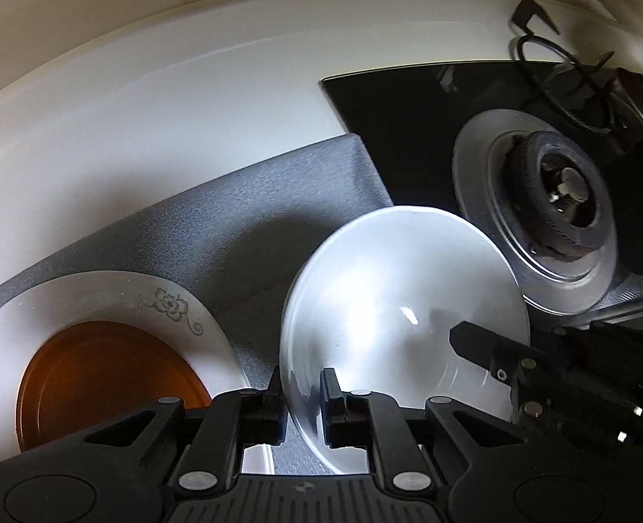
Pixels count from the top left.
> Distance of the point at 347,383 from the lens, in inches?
6.3
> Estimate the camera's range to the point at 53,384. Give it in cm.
17.9
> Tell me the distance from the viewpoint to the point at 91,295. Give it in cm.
18.3
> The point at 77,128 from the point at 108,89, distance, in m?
0.047
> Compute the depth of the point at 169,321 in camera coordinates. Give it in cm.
19.0
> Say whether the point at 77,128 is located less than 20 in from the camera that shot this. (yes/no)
yes
